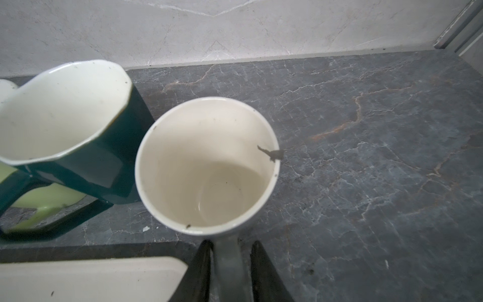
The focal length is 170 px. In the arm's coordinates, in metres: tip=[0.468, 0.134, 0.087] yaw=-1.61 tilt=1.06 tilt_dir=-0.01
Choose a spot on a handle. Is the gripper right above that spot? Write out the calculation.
Handle: at (230, 272)
Where the gripper would land: (237, 258)
Offset right in the picture: about -0.002 m
Offset up in the picture: about -0.011 m
Picture right, in the arm's axes = (cos(yaw), sin(yaw)) = (cos(-1.61), sin(-1.61)) = (-0.039, -0.999)
Picture up, in the arm's axes = (-sin(yaw), cos(yaw)) = (0.999, -0.039)
Move = offset right * picture right + offset up * picture up = -0.002 * (-0.039, -0.999) + (-0.011) * (0.999, -0.039) = (-0.011, 0.002) m
Goal = tip + move = (0.468, 0.134) + (-0.011, 0.002) = (0.457, 0.136) m
Length of the move = sqrt((-0.011)^2 + 0.002^2) = 0.011 m
Lined up (within 0.02 m)? 0.011 < 0.02, so yes
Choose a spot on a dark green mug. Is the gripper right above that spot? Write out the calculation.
Dark green mug: at (76, 120)
Where the gripper would land: (237, 258)
Offset right in the picture: about -0.126 m
Offset up in the picture: about 0.082 m
Picture right, in the arm's axes = (cos(yaw), sin(yaw)) = (cos(-1.61), sin(-1.61)) = (-0.039, -0.999)
Picture up, in the arm's axes = (-sin(yaw), cos(yaw)) = (0.999, -0.039)
Move = offset right * picture right + offset up * picture up = -0.126 * (-0.039, -0.999) + 0.082 * (0.999, -0.039) = (0.087, 0.123) m
Goal = tip + move = (0.468, 0.134) + (0.087, 0.123) = (0.555, 0.257) m
Length of the move = sqrt(0.087^2 + 0.123^2) = 0.151 m
Lined up (within 0.02 m)? 0.151 >= 0.02, so no
